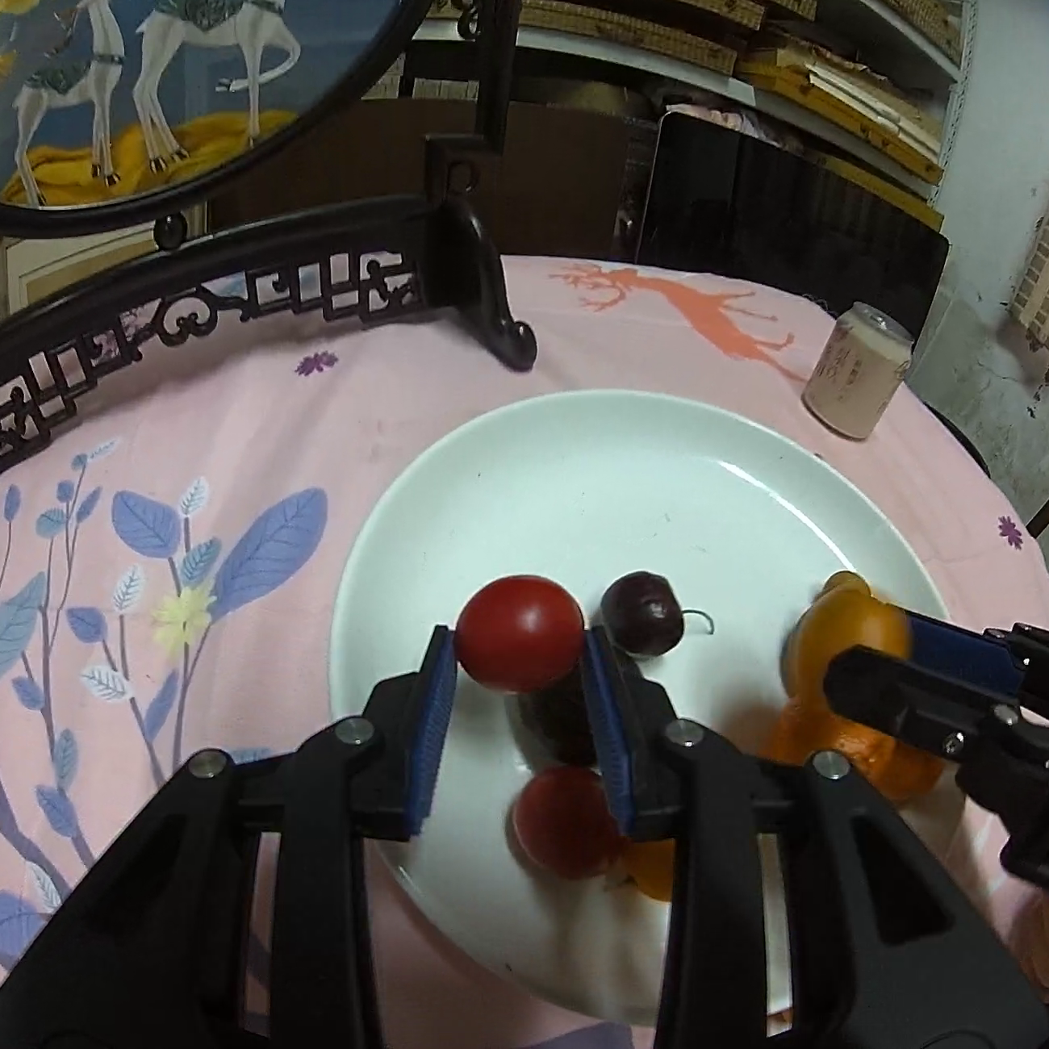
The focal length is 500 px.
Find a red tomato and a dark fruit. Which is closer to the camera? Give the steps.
Red tomato: at (518, 639), depth ≈ 10.9 cm
Dark fruit: at (644, 620), depth ≈ 15.5 cm
Depths: 10.9 < 15.5
Closer: red tomato
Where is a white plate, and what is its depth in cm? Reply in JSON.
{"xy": [577, 490], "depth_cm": 21.6}
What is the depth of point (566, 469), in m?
0.22
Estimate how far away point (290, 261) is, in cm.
23.5
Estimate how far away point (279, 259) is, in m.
0.23
